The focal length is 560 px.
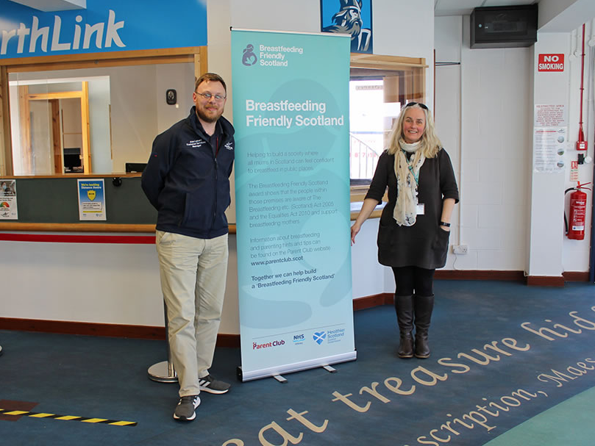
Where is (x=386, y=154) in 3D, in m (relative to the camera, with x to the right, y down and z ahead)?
(0.60, -0.46, 3.80)

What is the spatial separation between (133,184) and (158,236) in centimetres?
106

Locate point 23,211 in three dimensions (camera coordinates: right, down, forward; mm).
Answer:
(-2078, -84, 4142)

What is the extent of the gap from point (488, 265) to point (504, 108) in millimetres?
1705

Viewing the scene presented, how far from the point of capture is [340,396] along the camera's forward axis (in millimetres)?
3194

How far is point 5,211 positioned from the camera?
4155 millimetres

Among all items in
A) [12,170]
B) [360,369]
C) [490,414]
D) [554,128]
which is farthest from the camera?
[554,128]

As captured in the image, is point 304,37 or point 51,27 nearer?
point 304,37

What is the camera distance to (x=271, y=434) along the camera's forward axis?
275cm

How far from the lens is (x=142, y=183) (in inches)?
118

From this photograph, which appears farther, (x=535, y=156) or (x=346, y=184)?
(x=535, y=156)

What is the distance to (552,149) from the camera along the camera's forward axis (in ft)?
19.1

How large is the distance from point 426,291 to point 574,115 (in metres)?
3.30

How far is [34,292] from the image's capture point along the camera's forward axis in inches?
172

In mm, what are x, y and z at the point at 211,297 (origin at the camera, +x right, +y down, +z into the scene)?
(-495, 426, 3188)

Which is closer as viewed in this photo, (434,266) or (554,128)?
(434,266)

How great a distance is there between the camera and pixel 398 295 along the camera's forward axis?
384 cm

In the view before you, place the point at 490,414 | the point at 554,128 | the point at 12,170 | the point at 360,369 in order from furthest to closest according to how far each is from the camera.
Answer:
the point at 554,128 > the point at 12,170 > the point at 360,369 > the point at 490,414

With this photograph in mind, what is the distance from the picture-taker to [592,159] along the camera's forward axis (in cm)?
591

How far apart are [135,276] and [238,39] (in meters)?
1.96

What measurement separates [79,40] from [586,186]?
5.08 meters

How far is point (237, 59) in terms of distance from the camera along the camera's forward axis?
3.25m

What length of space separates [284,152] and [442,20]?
357 cm
